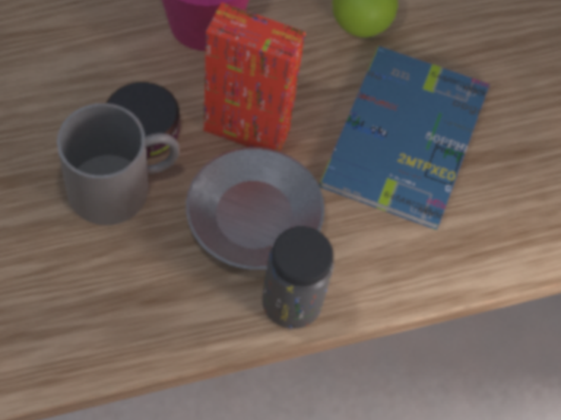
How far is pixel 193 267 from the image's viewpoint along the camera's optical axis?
44.97 inches

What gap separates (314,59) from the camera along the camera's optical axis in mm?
1280

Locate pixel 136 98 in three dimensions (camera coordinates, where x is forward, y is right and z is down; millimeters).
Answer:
(1194, -160, -124)

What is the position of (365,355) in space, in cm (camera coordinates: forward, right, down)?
(182.4, 14.4, 24.5)

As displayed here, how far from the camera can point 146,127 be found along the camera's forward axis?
1.178m

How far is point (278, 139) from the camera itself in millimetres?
1177

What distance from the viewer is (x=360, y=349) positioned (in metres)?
1.828

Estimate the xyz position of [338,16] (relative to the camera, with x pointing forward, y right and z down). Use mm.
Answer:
(1266, 67, -225)

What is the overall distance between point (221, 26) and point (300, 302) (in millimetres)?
282

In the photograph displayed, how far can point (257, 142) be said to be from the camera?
3.932 feet

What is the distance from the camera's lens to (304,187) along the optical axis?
1.180m

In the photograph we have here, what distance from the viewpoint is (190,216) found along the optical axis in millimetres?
1146

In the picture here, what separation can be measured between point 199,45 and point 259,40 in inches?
8.61

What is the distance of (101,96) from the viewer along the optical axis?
4.045ft
